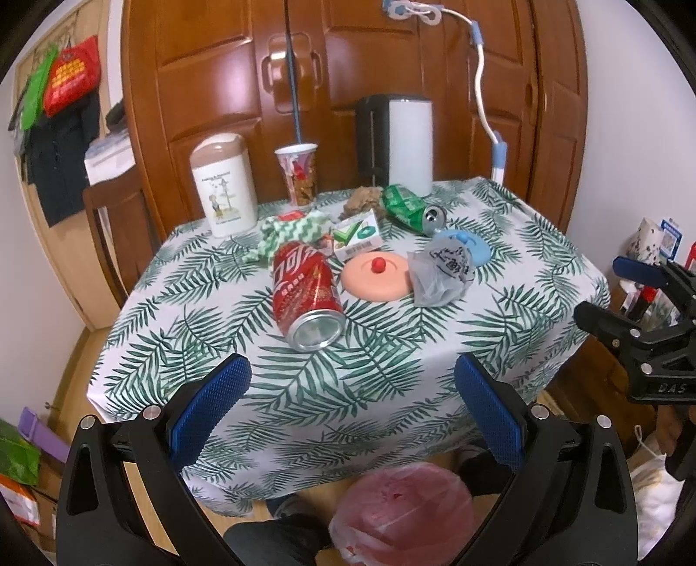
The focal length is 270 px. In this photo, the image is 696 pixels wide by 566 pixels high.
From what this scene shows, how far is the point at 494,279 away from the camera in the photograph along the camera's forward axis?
0.315 meters

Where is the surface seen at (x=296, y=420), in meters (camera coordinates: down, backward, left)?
(0.147, -0.257, 0.051)

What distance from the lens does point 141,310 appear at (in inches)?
12.63

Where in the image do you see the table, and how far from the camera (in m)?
[305,392], 0.228 m

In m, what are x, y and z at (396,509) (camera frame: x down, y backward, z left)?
(0.648, -0.553, -0.150)

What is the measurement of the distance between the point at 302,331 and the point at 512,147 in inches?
33.46

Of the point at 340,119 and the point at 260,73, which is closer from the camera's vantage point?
the point at 260,73

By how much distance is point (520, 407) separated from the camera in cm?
6.9

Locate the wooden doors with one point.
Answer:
(348, 65)

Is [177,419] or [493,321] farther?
[493,321]

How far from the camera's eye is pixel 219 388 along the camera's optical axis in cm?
9.0

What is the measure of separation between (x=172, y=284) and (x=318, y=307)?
0.290 meters

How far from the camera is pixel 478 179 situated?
22.78 inches

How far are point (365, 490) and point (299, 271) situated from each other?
1.949 ft

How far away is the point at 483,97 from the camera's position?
538 mm

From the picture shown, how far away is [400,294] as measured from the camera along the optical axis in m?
0.305

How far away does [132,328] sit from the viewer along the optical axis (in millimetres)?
289

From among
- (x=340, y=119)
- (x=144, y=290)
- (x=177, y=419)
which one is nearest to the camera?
(x=177, y=419)

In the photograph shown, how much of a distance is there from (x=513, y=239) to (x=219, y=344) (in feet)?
1.524
